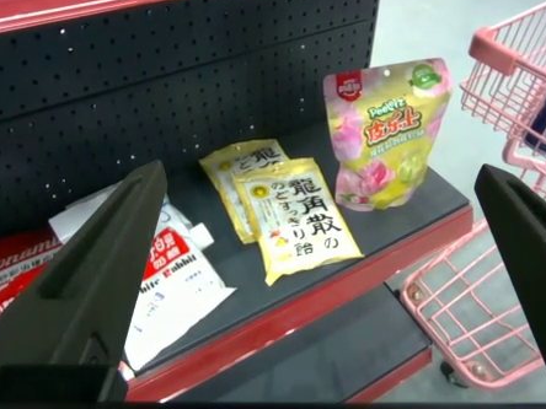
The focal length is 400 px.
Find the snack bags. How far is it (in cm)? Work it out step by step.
Position in the image: (386, 133)
Opposite edges: (384, 66), (401, 204)
Size in the image = sqrt((401 - 384)**2 + (204 - 66)**2) = 139 px
True size ~ 20.0 cm
Depth = focal length * true size / size in the image = 400 * 20.0 / 139 = 57.6 cm
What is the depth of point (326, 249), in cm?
52.7
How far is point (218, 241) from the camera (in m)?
0.553
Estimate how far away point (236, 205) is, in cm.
57.7
